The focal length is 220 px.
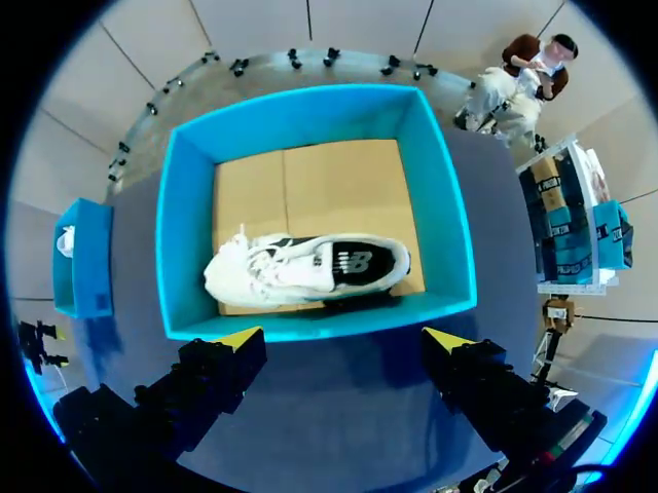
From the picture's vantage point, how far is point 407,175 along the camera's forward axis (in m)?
0.346

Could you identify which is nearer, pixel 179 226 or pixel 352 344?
pixel 179 226

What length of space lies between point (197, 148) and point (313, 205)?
0.234 metres

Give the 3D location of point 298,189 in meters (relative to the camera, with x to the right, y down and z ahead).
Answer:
(-0.075, -0.107, 0.348)

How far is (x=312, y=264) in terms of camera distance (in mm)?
235

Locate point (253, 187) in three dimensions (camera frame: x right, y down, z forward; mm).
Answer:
(-157, -115, 344)

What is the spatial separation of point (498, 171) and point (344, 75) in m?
1.535

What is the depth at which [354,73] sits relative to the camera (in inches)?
50.28

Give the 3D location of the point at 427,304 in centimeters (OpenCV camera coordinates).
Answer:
(9.9, 6.1, 23.7)

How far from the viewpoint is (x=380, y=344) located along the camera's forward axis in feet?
1.092

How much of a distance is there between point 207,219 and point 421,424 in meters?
0.570

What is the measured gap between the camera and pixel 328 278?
223 mm

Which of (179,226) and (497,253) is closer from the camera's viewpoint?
(179,226)

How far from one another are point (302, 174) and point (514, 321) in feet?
1.721

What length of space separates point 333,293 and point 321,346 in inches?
5.78

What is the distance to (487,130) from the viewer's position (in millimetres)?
1119

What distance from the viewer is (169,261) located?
21.3 cm

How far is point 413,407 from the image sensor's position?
321 mm

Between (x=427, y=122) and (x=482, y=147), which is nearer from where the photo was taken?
(x=427, y=122)

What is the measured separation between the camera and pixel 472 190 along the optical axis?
1.198ft

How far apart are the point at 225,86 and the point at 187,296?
1943 mm

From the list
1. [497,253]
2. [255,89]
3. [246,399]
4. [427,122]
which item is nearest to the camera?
[427,122]

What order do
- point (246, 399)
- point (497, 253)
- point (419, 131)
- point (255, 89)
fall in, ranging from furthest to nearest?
1. point (255, 89)
2. point (497, 253)
3. point (246, 399)
4. point (419, 131)
